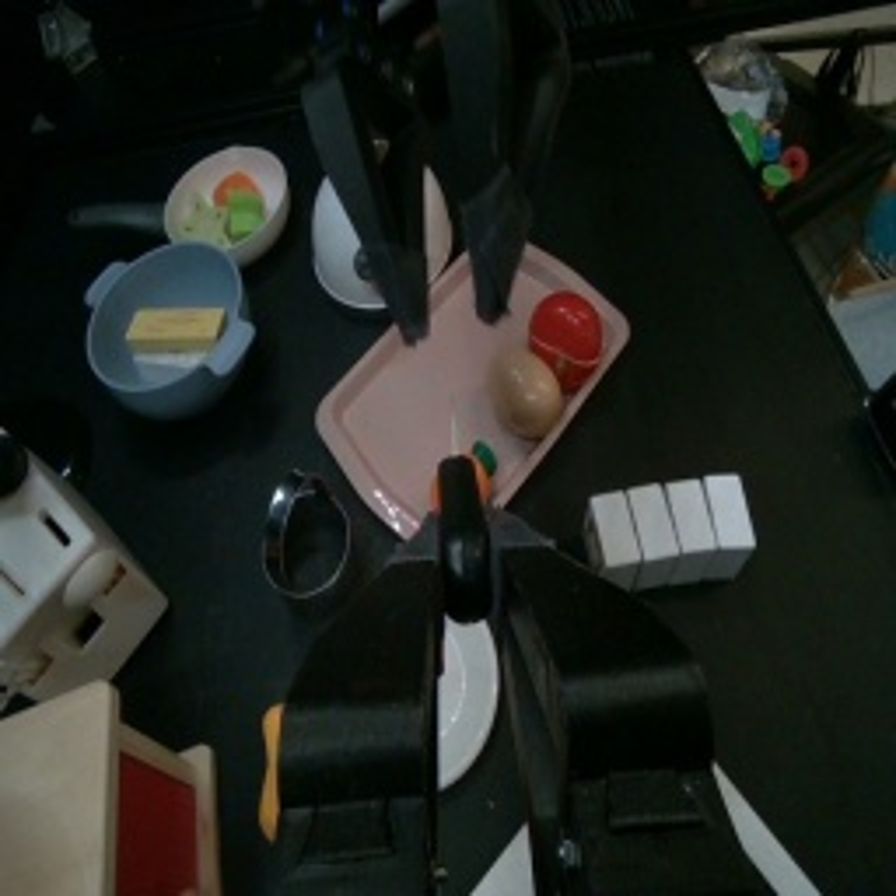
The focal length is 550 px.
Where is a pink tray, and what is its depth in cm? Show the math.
Location: (390, 421)
Edge pixels: (367, 499), (580, 277)
Span in pixels = sqrt((580 - 367)^2 + (499 - 277)^2) = 308 px
Physical span ≈ 22.9 cm
Depth = focal length * physical span / span in pixels = 550 * 22.9 / 308 = 40.9 cm
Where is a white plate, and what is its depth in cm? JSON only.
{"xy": [467, 687], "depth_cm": 32.8}
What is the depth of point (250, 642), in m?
0.357
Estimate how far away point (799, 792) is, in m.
0.302
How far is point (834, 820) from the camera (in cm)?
29.5
